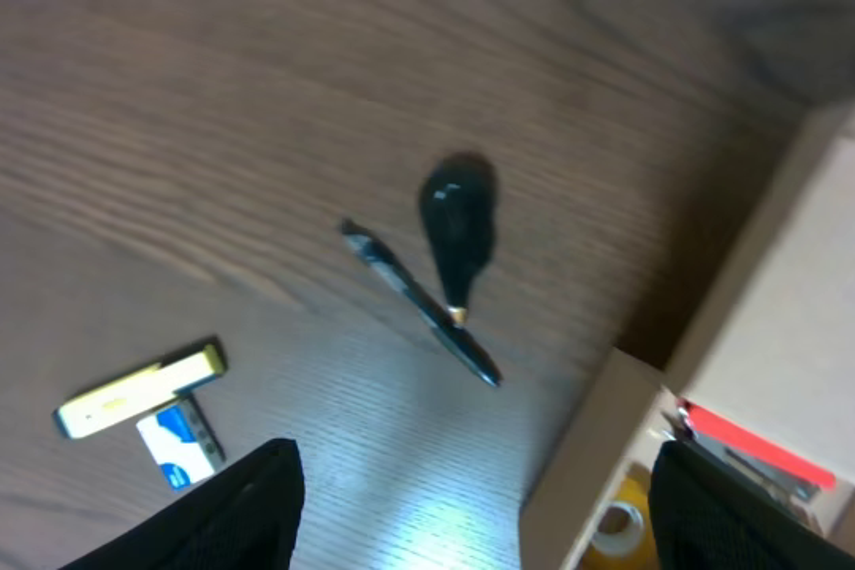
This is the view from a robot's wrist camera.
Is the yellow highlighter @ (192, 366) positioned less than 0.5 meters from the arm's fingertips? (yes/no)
Yes
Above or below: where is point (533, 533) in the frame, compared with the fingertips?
Below
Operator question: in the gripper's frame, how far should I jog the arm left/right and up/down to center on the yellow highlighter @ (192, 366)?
0.179 meters left, then 0.118 meters down
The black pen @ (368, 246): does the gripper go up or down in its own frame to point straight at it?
Down
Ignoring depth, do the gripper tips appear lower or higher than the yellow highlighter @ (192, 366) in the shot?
Lower
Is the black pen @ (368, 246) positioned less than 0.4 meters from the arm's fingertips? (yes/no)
Yes
